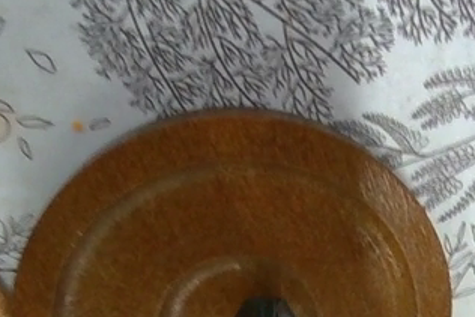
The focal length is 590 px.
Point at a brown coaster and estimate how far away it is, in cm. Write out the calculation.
Location: (218, 209)
Edge pixels: (23, 256), (444, 261)
Span in the image = sqrt((444 - 23)^2 + (261 - 256)^2) = 421 px
Physical span ≈ 10.5 cm
Depth = focal length * physical span / span in the image = 590 * 10.5 / 421 = 14.7 cm
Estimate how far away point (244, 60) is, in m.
0.135
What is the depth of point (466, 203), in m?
0.152
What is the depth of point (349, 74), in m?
0.137
